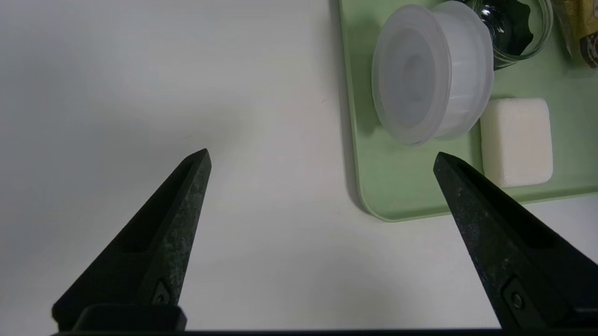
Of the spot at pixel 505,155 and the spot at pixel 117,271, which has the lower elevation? The spot at pixel 505,155.
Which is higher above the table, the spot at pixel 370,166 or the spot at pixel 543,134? The spot at pixel 543,134.
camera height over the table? Roughly 273 millimetres.
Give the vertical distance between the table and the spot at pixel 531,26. Roughly 38 millimetres.
